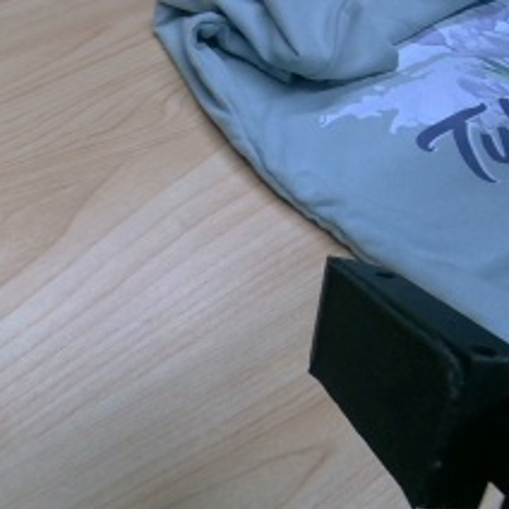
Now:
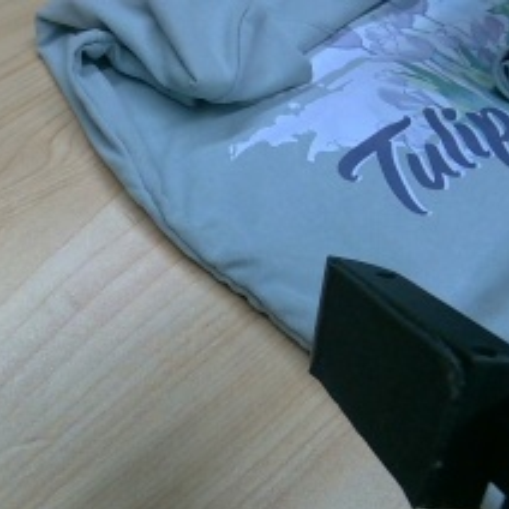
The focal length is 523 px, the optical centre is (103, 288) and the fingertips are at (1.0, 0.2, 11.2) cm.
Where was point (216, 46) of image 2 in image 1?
[318, 28]
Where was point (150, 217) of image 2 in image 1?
[250, 165]
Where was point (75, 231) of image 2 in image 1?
[186, 171]
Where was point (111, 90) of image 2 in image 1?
[221, 62]
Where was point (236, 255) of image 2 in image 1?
[325, 196]
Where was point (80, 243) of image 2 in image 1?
[190, 181]
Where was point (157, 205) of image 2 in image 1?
[258, 153]
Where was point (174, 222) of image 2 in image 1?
[272, 167]
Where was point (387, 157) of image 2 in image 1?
[462, 135]
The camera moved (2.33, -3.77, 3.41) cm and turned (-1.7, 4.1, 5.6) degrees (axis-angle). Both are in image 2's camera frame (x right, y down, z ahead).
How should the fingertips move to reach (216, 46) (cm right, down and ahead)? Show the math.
Match in image 1: (318, 28)
Lens distortion: small
With the camera's turn undone = (318, 28) rotated by (1.7, -4.1, -5.6) degrees = (252, -3)
Disparity in y = -3 − 46 = -49 px
Pixels from centre = -3 − 288 = -291 px
Depth = (focal length × move down − pixels from centre × move ahead) ÷ disparity = (523 × (-3.77) − (-291) × 3.41) ÷ (-49) = (-1971.71 − (-992.31)) ÷ (-49) = -979.4 ÷ (-49) = 20.0 cm
Right of the camera = (x − centre x) × depth ÷ focal length = (216 − 103) × 20.0 ÷ 523 = 4.3 cm
Down from the camera = (y − centre y) × depth ÷ focal length = (46 − 288) × 20.0 ÷ 523 = -9.3 cm
Offset = (right, down, depth) − fingertips = (4.3, -9.3, 20.0) − (1.0, 0.2, 11.2) = (3.3, -9.5, 8.8) cm
Is that point where the fingertips would close? no
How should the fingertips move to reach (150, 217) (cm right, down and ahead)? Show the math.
Match in image 1: (250, 165)
Lens distortion: small
With the camera's turn undone = (250, 165) rotated by (1.7, -4.1, -5.6) degrees = (198, 139)
Disparity in y = 139 − 217 = -78 px
Pixels from centre = 139 − 288 = -149 px
Depth = (focal length × move down − pixels from centre × move ahead) ÷ disparity = (523 × (-3.77) − (-149) × 3.41) ÷ (-78) = (-1971.71 − (-508.09)) ÷ (-78) = -1463.62 ÷ (-78) = 18.8 cm
Right of the camera = (x − centre x) × depth ÷ focal length = (150 − 103) × 18.8 ÷ 523 = 1.7 cm
Down from the camera = (y − centre y) × depth ÷ focal length = (217 − 288) × 18.8 ÷ 523 = -2.6 cm
Offset = (right, down, depth) − fingertips = (1.7, -2.6, 18.8) − (1.0, 0.2, 11.2) = (0.7, -2.8, 7.6) cm
Is that point where the fingertips would close? no
